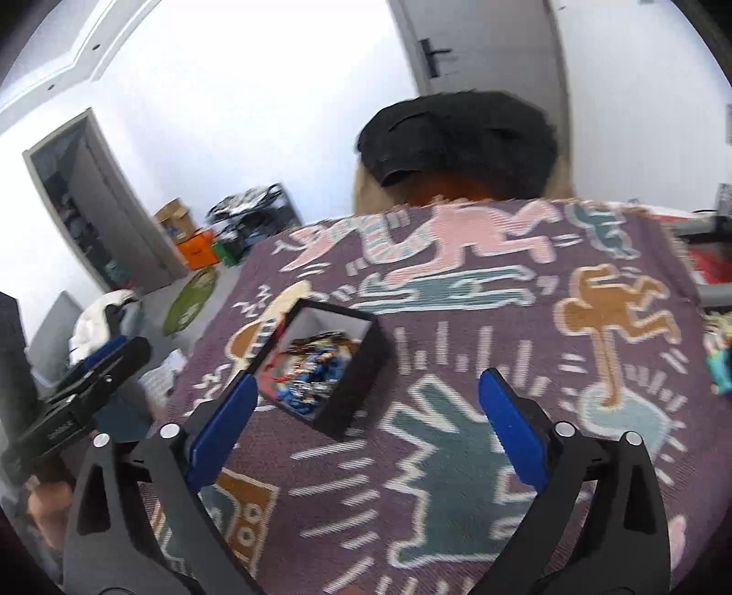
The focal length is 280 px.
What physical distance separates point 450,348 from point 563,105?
1.695 metres

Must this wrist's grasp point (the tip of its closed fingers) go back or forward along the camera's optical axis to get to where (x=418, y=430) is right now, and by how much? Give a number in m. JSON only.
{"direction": "forward", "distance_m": 0.099}

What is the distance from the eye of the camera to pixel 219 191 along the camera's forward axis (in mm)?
1897

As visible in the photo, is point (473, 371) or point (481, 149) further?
point (481, 149)

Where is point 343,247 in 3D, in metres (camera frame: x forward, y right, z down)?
(0.465, -0.038, -0.077)

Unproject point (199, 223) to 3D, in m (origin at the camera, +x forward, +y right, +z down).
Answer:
(2.174, -1.516, -0.632)

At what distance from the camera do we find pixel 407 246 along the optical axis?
41.9cm

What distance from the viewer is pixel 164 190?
1.927 metres

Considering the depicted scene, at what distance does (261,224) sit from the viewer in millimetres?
1831

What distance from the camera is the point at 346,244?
46.7cm

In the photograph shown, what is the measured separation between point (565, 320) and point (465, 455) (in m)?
0.178

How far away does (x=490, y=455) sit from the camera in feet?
0.626

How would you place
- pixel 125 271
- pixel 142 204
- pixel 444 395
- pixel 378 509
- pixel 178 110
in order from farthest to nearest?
pixel 125 271
pixel 142 204
pixel 178 110
pixel 444 395
pixel 378 509

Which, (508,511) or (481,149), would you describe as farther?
(481,149)

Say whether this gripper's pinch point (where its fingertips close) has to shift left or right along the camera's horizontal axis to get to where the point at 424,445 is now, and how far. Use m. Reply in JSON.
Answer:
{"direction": "right", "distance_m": 0.050}

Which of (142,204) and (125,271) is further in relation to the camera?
(125,271)

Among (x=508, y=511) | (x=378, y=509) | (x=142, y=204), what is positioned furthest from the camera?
(x=142, y=204)

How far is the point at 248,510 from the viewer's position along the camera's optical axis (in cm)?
20.1

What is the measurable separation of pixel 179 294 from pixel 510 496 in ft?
9.118

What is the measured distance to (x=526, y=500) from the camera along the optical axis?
15.1cm

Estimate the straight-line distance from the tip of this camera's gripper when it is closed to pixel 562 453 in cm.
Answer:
9.2

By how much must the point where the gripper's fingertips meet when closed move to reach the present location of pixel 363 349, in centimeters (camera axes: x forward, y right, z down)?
(11.7, -0.4, 1.3)

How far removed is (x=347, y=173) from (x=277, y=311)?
150.4 cm

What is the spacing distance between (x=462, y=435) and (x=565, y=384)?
0.362 feet

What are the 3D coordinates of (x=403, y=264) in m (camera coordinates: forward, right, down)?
(0.393, 0.052, -0.041)

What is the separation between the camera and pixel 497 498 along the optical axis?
162 mm

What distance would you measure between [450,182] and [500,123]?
0.185 m
